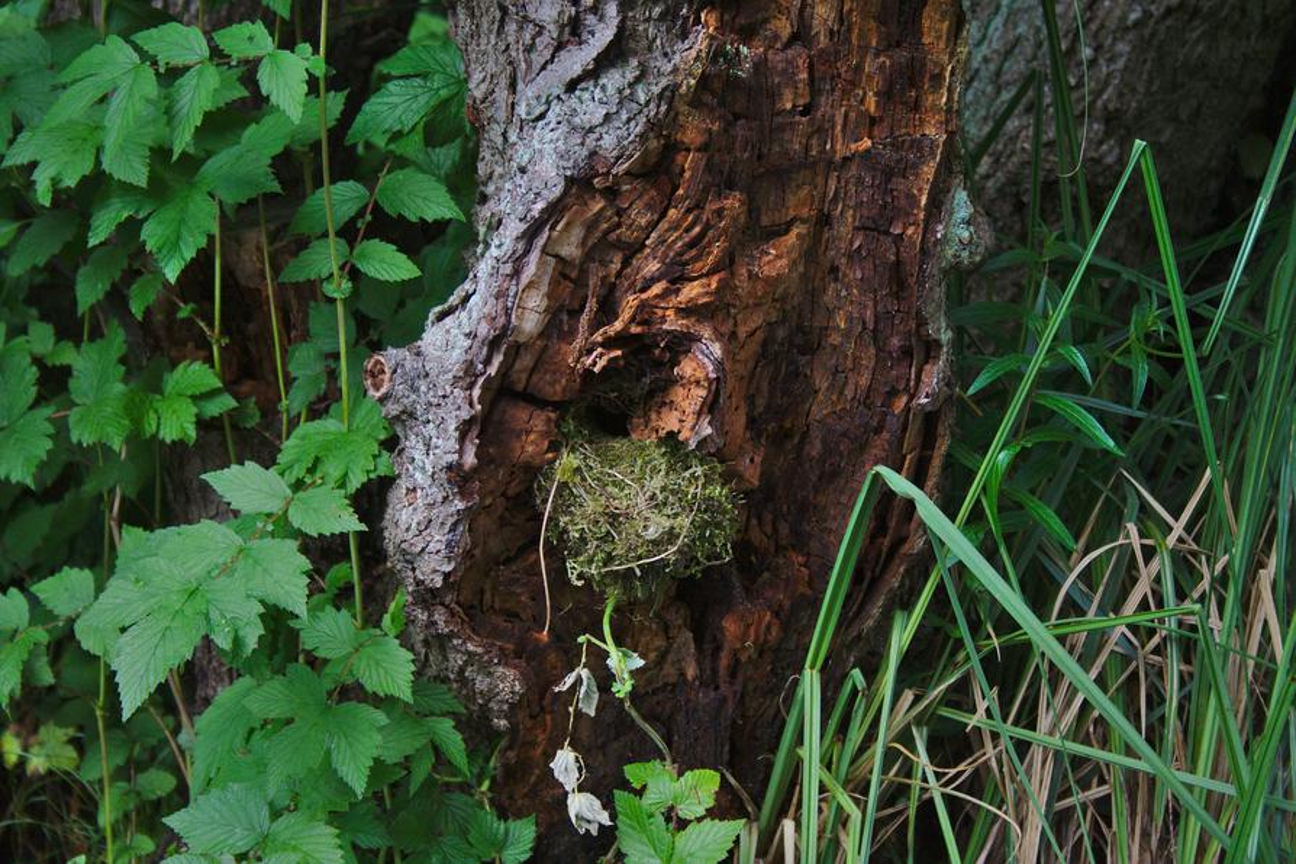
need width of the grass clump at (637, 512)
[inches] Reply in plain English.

My estimate is 4.3in.

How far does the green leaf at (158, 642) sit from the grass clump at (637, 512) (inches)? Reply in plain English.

10.1in

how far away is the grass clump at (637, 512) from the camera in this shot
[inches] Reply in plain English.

33.0in from the camera.

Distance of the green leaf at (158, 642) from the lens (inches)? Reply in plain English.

The depth is 31.7in.

